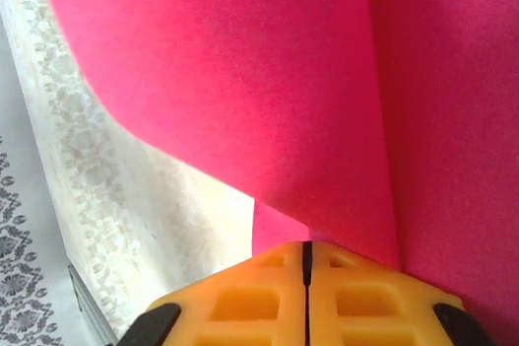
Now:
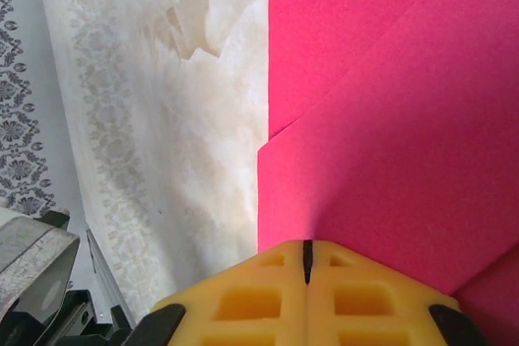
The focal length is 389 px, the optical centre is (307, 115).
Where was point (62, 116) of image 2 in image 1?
[33, 148]
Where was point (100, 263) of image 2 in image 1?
[87, 300]
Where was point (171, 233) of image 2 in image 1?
[165, 259]
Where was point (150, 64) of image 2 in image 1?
hidden
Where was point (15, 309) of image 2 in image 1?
out of view
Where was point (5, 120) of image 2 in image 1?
out of view
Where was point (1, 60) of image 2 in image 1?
out of view
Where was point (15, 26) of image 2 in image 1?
out of view
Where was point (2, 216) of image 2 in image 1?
out of view
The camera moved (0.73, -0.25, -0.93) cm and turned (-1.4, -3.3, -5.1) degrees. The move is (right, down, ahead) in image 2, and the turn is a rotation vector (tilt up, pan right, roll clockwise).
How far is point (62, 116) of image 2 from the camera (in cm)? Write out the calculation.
Match in image 1: (33, 148)
Lens distortion: small
With the camera's turn undone = (33, 148) rotated by (1.4, 3.3, 5.1) degrees = (64, 115)
Parallax in x = 64 − 62 = 2 px, too small to triangulate
Depth ≈ 58.7 cm
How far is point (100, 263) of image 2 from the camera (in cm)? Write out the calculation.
Match in image 1: (87, 300)
Lens distortion: small
With the camera's turn undone = (87, 300) rotated by (1.4, 3.3, 5.1) degrees = (103, 265)
Parallax in x = 103 − 100 = 3 px, too small to triangulate
Depth ≈ 53.7 cm
